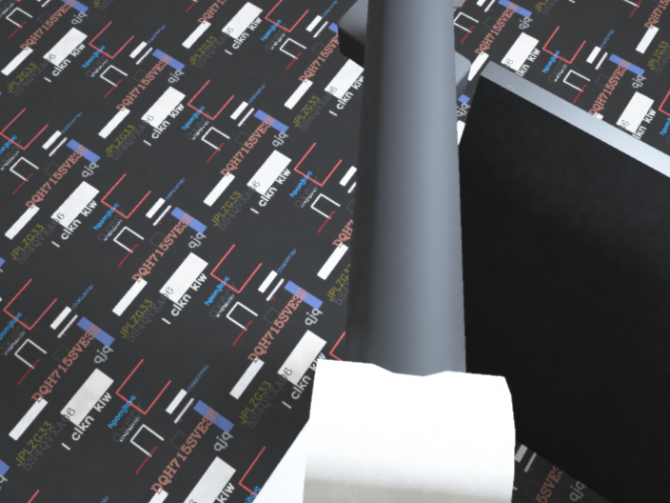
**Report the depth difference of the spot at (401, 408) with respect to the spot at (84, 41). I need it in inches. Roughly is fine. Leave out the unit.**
-69

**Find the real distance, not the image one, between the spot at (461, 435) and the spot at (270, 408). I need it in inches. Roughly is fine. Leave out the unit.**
55

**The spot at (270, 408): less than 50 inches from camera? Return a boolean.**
False

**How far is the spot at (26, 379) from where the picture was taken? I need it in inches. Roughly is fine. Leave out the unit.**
67

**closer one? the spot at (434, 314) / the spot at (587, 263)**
spot at (434, 314)

